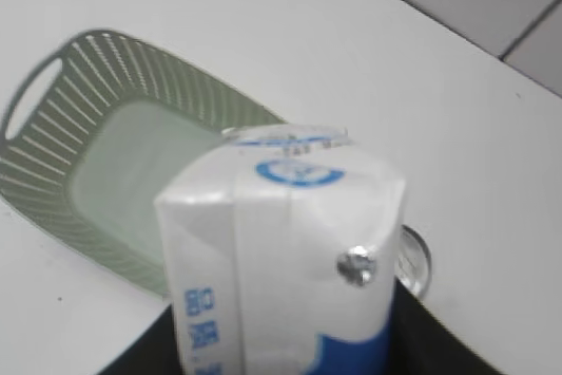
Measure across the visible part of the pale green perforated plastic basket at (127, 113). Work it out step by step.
True size ≈ 17.3 cm
Opposite edges: (63, 241), (179, 59)
Size in pixels = √((179 − 63)² + (241 − 59)²) = 216 px
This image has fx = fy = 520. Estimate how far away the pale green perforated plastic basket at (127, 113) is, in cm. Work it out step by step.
Depth = focal length × true size / size in pixels = 520 × 17.3 / 216 = 41.6 cm
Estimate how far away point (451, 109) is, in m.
0.475
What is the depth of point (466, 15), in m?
0.474
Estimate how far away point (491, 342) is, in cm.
43.6
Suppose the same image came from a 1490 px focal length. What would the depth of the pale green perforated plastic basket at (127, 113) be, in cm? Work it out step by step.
Depth = focal length × true size / size in pixels = 1490 × 17.3 / 216 = 119.3 cm
